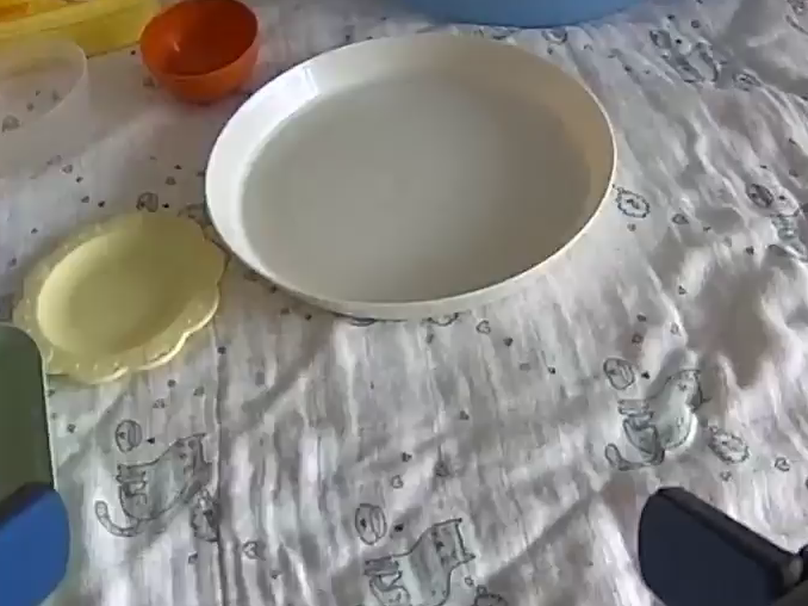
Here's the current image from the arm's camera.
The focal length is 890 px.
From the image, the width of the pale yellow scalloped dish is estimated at 4 inches.
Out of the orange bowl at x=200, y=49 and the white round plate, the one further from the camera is the orange bowl.
